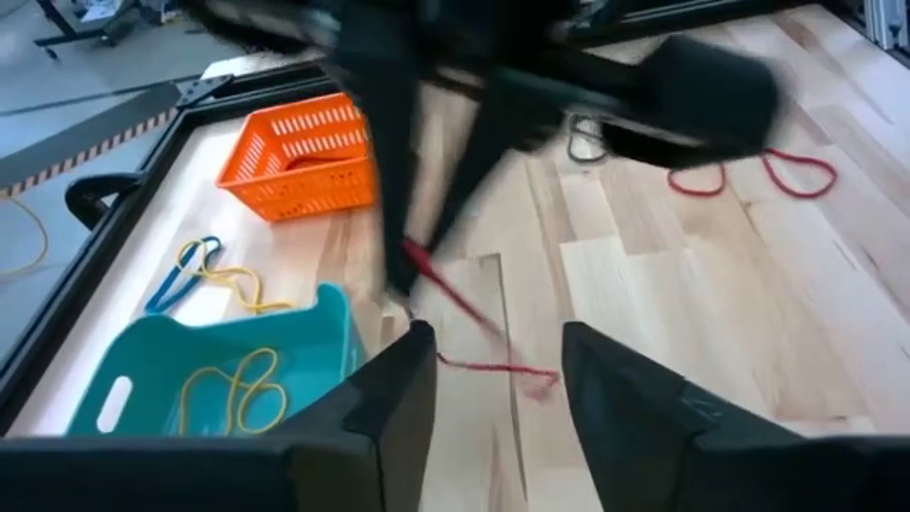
Say whether the arm needs to shift left or right to align with the orange basket at (317, 140). -> left
Which way, up or down in its own camera frame, should the end effector shift to point directly at the orange basket at (317, 140)? -> up
how much up/down does the arm need to go, in the end effector's frame, to face the teal basket at (162, 349) straight on
Use centimeters. -> down: 10.1 cm
What lateral offset separates the teal basket at (162, 349) from the gripper's fingertips (centimeters)? -> left: 20.4 cm
In the direction the gripper is pointing, how far off is the teal basket at (162, 349) (centimeters)? -> 16.3 cm
